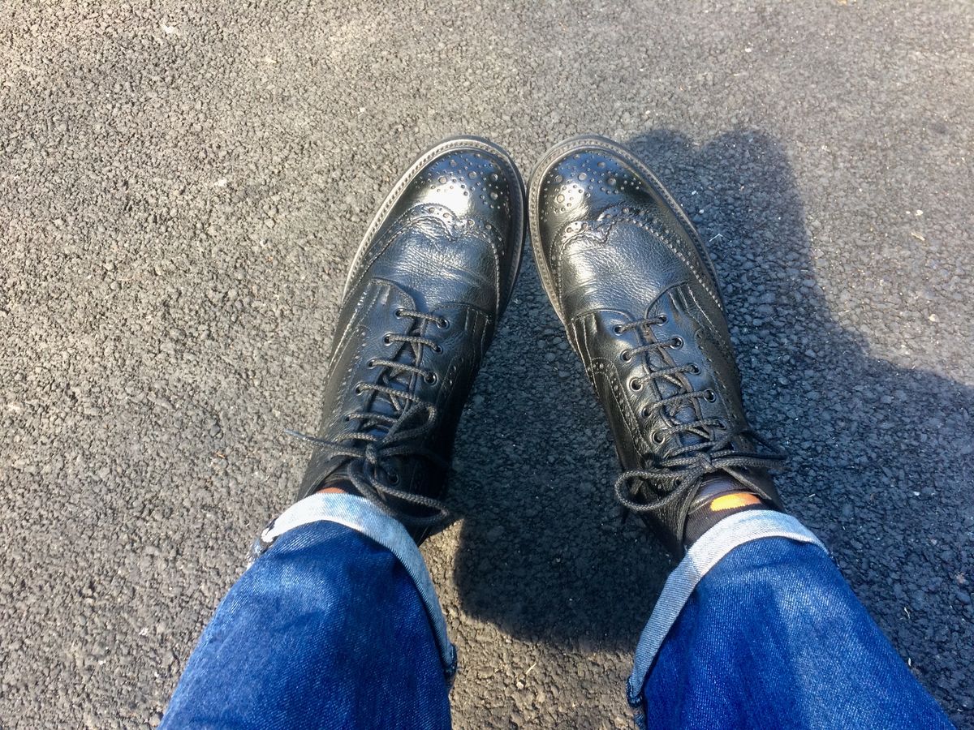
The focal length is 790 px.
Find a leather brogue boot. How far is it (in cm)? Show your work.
Pixel: (646, 332)
Edges: (573, 140), (681, 551)
Size in the image = sqrt((681 - 573)**2 + (551 - 140)**2) = 425 px
Real size ~ 28.1 cm
Distance from the camera = focal length * real size / size in the image = 790 * 28.1 / 425 = 52.2 cm
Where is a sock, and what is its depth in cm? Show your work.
Pixel: (717, 506)
Edges: (683, 529), (746, 488)
Size in the image = sqrt((746 - 683)**2 + (529 - 488)**2) = 75 px
Real size ~ 4.1 cm
Distance from the camera = focal length * real size / size in the image = 790 * 4.1 / 75 = 43.2 cm
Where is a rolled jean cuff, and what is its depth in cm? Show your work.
Pixel: (376, 532)
Edges: (302, 500), (456, 649)
Size in the image = sqrt((456 - 302)**2 + (649 - 500)**2) = 214 px
Real size ~ 11.1 cm
Distance from the camera = focal length * real size / size in the image = 790 * 11.1 / 214 = 41.0 cm
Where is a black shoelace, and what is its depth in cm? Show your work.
Pixel: (391, 427)
Edges: (381, 509), (403, 308)
Size in the image = sqrt((403 - 381)**2 + (509 - 308)**2) = 202 px
Real size ~ 12.1 cm
Distance from the camera = focal length * real size / size in the image = 790 * 12.1 / 202 = 47.3 cm
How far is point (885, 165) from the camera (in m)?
0.572
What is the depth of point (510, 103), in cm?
59.4
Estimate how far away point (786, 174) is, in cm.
57.3
